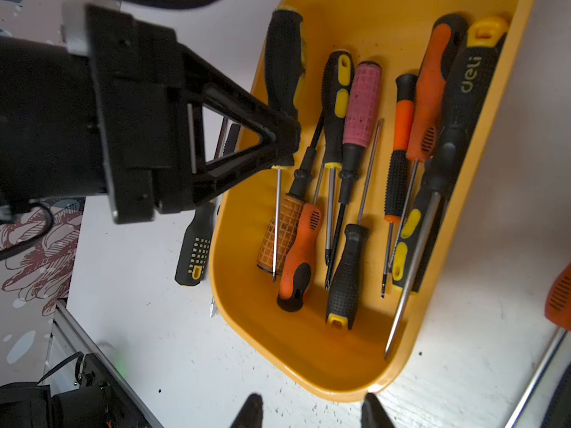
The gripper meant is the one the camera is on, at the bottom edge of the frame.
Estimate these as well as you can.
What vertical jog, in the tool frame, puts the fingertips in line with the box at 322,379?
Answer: 5.9 cm down
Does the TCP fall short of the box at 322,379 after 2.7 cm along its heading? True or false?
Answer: true
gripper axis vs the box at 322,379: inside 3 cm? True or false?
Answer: false
